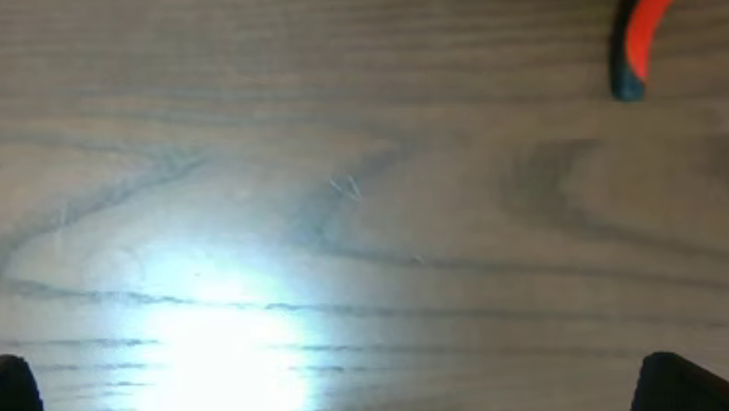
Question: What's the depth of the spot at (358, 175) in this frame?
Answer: about 26.3 centimetres

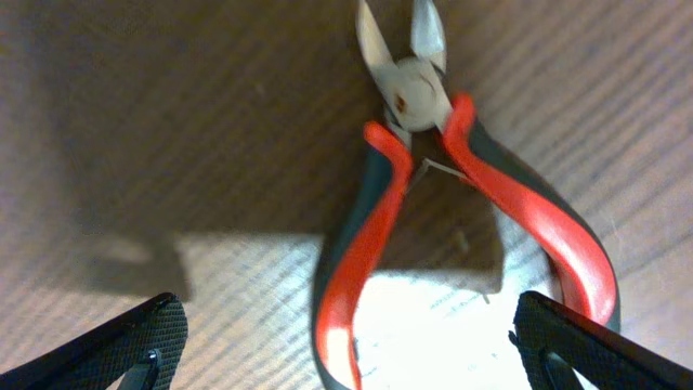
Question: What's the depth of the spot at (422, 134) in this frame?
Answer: about 8.9 centimetres

